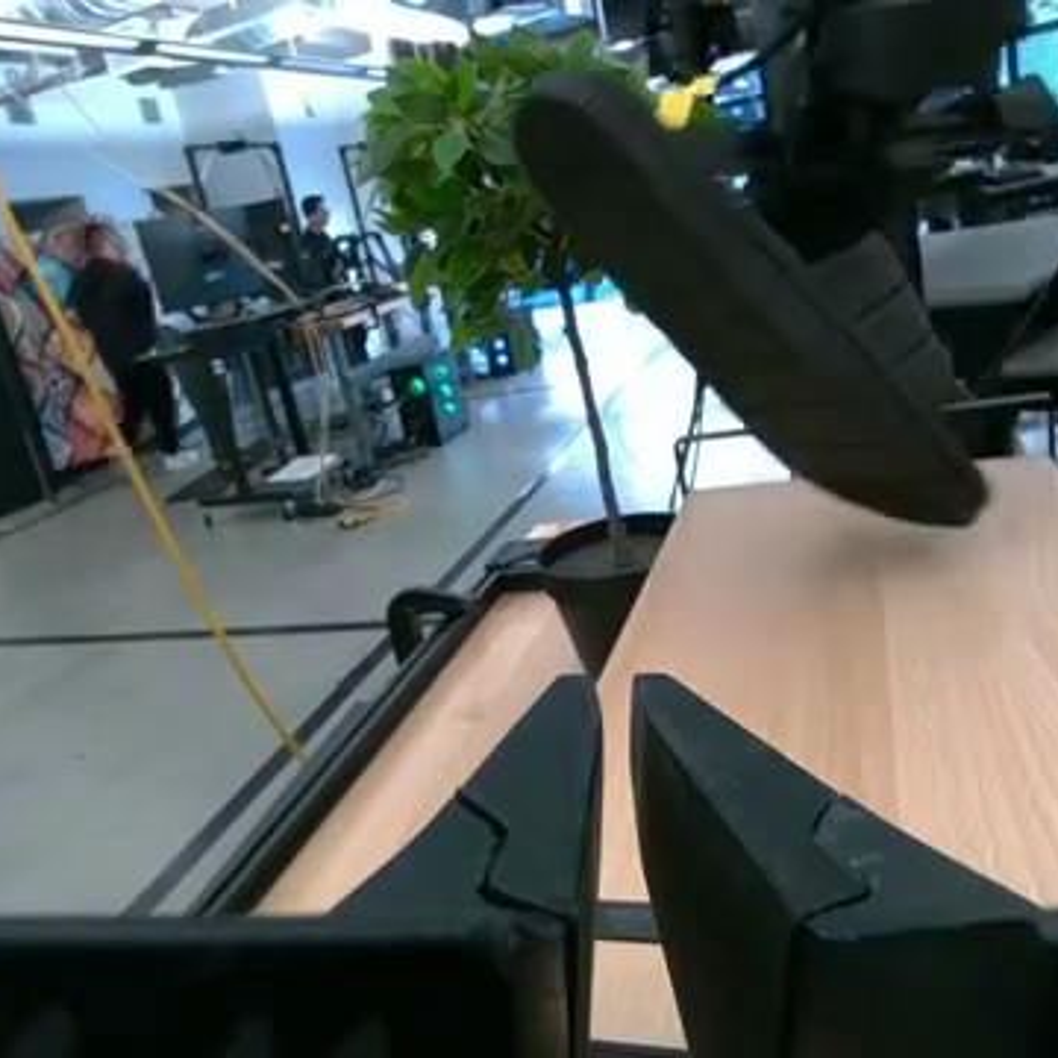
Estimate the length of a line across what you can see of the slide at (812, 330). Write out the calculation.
Physical span ~ 24.9 cm
Endpoints: (573, 72), (979, 510)
Span in the image = sqrt((979 - 573)**2 + (510 - 72)**2) = 597 px
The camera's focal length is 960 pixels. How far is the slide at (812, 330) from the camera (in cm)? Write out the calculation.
Depth = focal length * physical span / span in the image = 960 * 24.9 / 597 = 40.0 cm
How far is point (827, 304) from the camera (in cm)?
37.6
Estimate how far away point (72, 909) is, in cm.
211.8
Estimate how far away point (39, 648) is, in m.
3.710
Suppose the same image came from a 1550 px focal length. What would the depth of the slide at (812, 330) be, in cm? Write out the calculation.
Depth = focal length * physical span / span in the image = 1550 * 24.9 / 597 = 64.6 cm
